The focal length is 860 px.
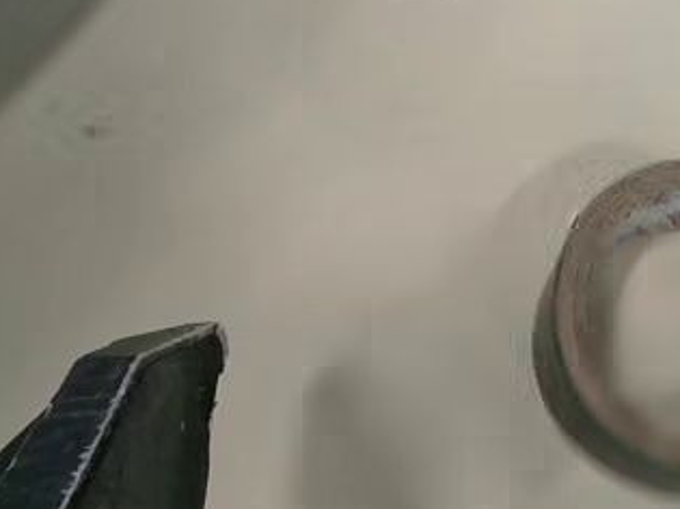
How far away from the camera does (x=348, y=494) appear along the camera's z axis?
0.123 meters

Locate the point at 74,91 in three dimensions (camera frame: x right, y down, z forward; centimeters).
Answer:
(-4.3, -2.7, 15.1)

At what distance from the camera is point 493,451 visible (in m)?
0.125

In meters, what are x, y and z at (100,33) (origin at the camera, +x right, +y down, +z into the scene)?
(-0.040, -0.037, 0.155)

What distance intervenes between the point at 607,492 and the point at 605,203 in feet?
0.142

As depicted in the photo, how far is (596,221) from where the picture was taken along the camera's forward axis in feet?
0.414

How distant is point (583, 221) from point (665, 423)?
32mm

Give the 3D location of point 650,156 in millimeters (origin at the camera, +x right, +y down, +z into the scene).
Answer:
(54, -17, 146)

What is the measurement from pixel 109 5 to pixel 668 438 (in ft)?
0.384

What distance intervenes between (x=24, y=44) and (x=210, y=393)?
83 millimetres

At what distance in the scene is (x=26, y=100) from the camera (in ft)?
0.494

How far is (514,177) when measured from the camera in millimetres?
145

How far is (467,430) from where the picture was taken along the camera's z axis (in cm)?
12.7

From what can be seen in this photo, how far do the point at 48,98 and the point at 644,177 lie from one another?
0.097 meters

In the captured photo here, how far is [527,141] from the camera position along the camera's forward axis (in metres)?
0.147

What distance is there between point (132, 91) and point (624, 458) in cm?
9.9

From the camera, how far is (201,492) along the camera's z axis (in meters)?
0.094

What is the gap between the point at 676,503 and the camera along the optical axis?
122 millimetres
